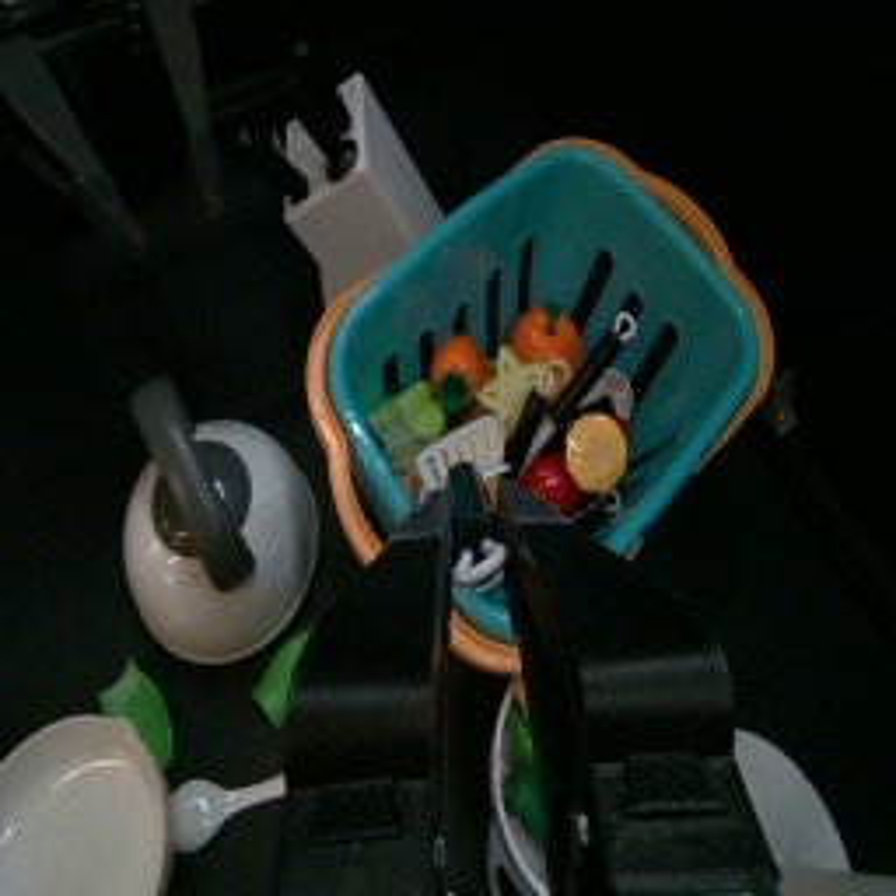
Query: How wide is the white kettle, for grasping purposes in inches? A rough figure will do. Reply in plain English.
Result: Something like 4 in.
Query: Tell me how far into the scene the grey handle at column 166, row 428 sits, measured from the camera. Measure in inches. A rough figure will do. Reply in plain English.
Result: Roughly 11 in.
